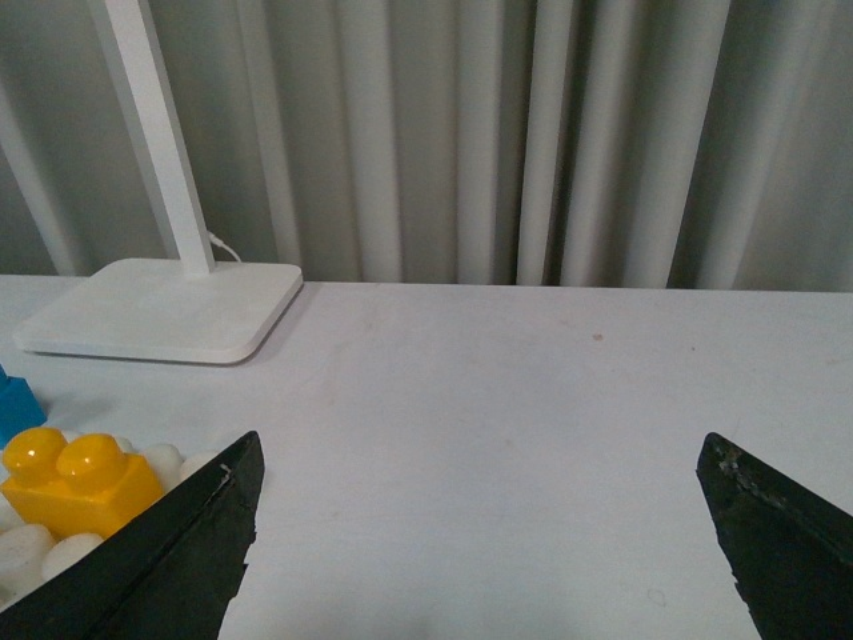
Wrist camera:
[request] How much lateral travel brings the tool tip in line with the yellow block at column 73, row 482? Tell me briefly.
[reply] Estimate: 0.167 m to the left.
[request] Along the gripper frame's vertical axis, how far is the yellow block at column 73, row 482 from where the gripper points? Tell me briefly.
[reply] Move the gripper 0.109 m down.
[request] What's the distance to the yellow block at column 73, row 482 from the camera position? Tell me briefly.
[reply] Somewhere near 0.236 m.
